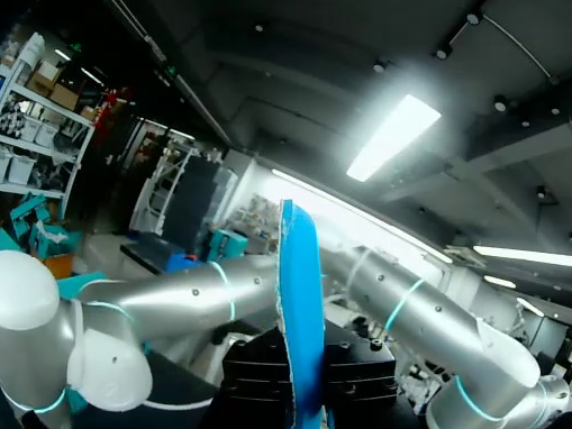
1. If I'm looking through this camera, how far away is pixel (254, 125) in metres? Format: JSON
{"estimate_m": 6.07}
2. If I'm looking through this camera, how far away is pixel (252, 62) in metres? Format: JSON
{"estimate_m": 2.70}
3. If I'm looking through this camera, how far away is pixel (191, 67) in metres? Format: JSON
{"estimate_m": 2.84}
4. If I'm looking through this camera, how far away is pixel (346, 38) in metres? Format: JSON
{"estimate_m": 1.98}
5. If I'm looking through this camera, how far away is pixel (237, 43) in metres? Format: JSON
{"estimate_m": 2.57}
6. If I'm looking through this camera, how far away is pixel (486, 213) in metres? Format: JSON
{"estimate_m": 3.46}
